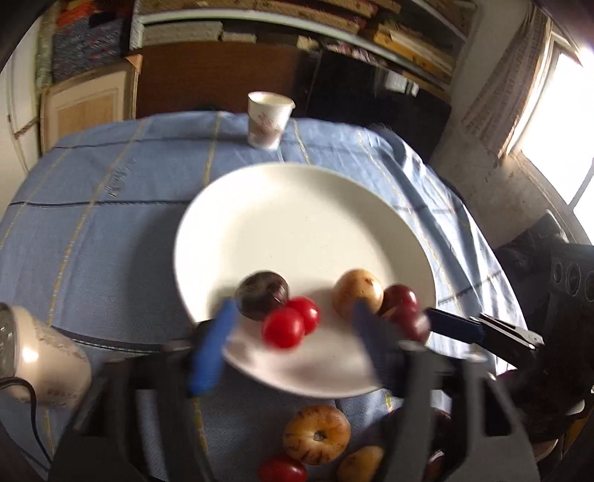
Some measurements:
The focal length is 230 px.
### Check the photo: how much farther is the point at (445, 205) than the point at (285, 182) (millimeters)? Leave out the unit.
124

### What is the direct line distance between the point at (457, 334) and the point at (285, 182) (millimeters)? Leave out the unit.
240

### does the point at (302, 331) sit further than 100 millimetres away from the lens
Yes

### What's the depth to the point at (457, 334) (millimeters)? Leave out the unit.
134

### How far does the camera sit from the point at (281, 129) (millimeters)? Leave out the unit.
337

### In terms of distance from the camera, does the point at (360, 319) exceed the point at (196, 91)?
No

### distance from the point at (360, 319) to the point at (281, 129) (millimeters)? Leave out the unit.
332

